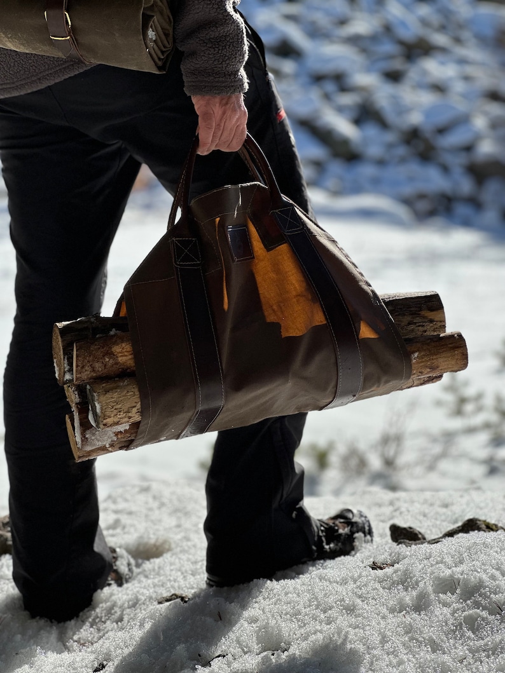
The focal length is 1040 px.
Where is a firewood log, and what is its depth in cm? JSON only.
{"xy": [117, 386], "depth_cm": 101.0}
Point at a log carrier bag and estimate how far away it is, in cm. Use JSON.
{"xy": [252, 314], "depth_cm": 105.1}
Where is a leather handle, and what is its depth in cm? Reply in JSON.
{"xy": [251, 161], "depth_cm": 111.3}
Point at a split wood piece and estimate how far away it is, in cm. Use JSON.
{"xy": [119, 346], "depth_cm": 102.8}
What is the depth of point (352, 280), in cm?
108.8
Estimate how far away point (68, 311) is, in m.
1.184
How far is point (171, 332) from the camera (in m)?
1.031
